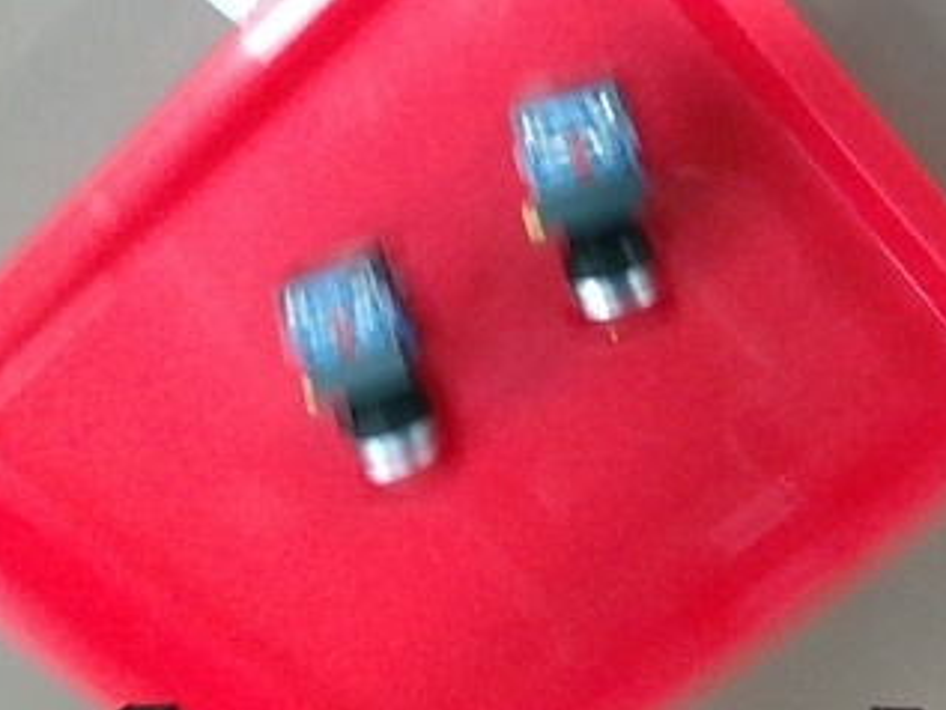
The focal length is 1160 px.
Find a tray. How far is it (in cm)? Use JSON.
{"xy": [625, 523], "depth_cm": 41.7}
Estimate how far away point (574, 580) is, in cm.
42.4
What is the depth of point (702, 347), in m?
0.40
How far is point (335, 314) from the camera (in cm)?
35.8
